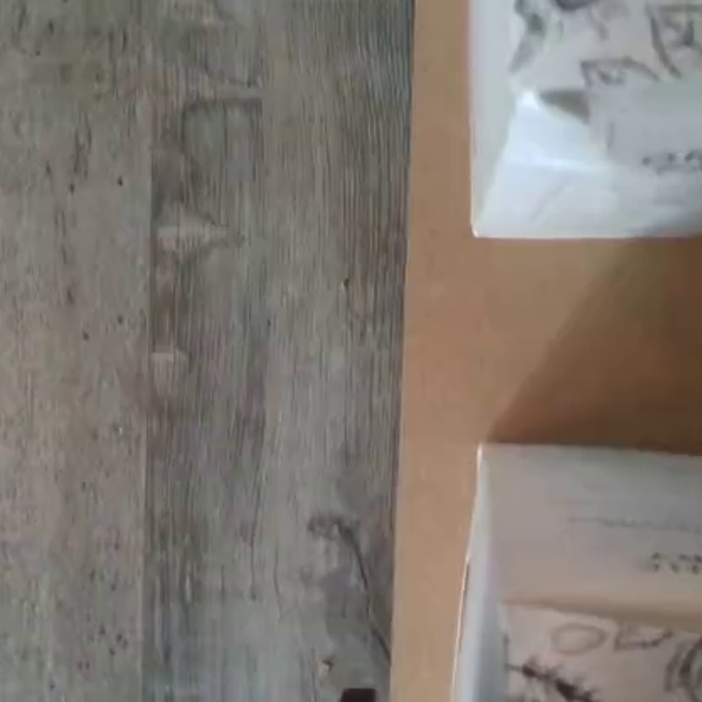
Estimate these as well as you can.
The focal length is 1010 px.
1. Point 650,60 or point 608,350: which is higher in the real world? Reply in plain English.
It's point 650,60.
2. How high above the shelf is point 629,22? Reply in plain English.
It's 18.4 cm up.
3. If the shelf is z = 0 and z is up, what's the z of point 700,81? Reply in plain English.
Its height is 18.5 cm.
